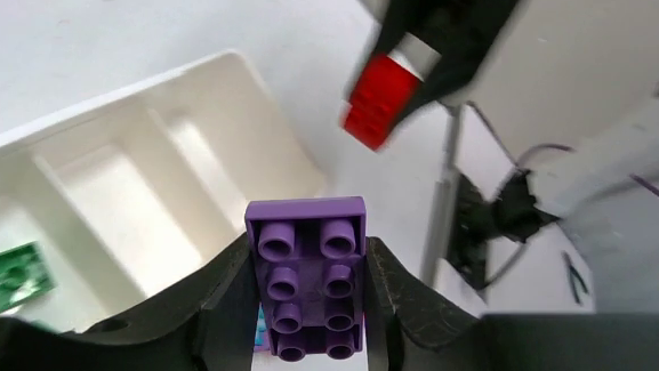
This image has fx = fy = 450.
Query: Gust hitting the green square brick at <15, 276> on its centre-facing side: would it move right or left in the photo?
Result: left
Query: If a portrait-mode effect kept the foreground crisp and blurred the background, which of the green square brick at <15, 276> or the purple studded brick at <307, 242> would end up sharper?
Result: the purple studded brick
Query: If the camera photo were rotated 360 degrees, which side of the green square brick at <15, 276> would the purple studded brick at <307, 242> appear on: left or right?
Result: right
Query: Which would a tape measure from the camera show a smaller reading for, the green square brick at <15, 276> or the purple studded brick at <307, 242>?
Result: the purple studded brick
